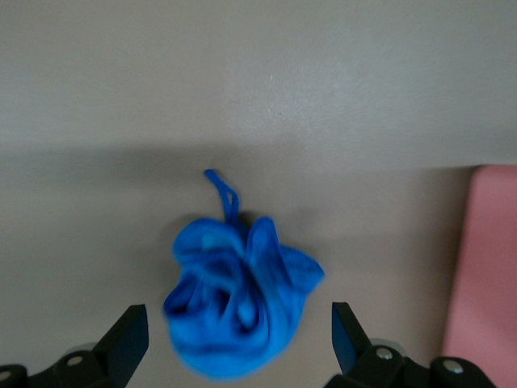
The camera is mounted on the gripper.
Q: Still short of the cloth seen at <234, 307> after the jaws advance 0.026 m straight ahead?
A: yes
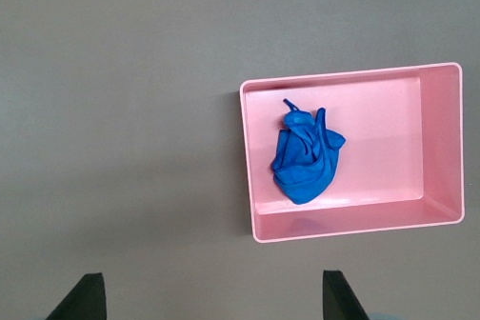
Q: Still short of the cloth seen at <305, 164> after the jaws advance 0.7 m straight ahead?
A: no
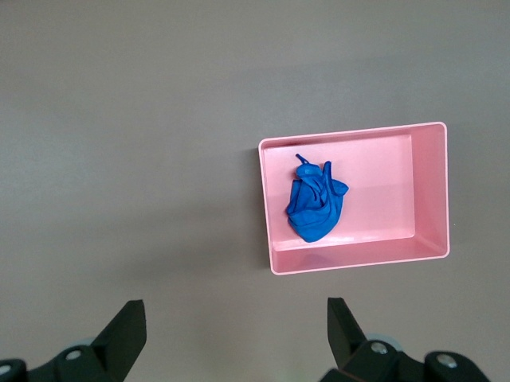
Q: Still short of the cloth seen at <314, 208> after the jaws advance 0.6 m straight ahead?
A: no
